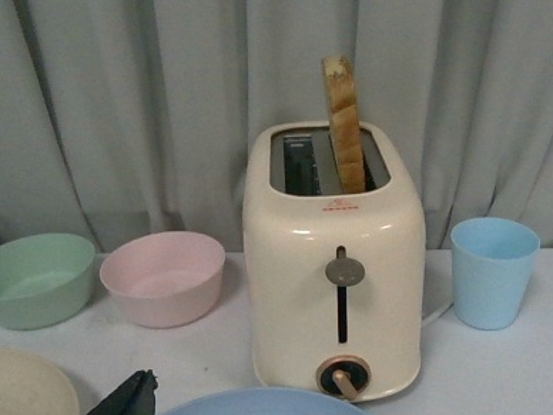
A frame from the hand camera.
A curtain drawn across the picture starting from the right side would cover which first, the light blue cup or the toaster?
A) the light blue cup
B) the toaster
A)
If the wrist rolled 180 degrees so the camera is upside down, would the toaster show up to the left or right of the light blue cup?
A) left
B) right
B)
